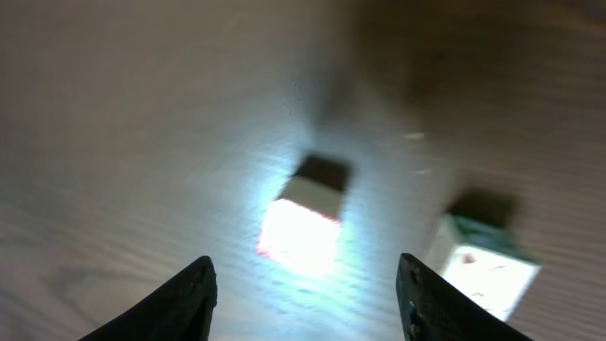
If the green-sided block at 483,258 and the red block at 308,217 were swept rightward together in the camera's view, which of the green-sided block at 483,258 or the red block at 308,217 would be at the back, liable to be bumped from behind?
the red block

If the red block at 308,217 drifted to the left in the image, would it gain clearance from the green-sided block at 483,258?
yes

